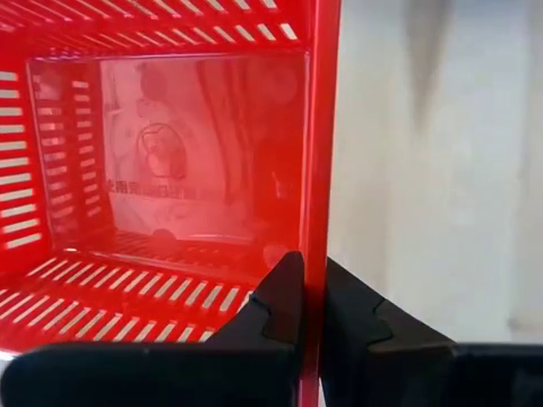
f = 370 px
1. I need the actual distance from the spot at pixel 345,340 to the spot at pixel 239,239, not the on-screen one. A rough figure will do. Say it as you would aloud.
Six inches
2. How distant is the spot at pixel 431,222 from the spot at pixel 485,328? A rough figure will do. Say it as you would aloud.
Three inches
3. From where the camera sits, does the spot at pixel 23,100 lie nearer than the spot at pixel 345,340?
No
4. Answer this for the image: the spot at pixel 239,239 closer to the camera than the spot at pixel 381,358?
No
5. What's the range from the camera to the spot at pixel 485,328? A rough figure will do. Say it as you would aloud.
Ten inches
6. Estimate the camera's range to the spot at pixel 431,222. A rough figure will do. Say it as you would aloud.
Ten inches
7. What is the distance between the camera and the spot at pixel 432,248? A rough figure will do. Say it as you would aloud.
Ten inches
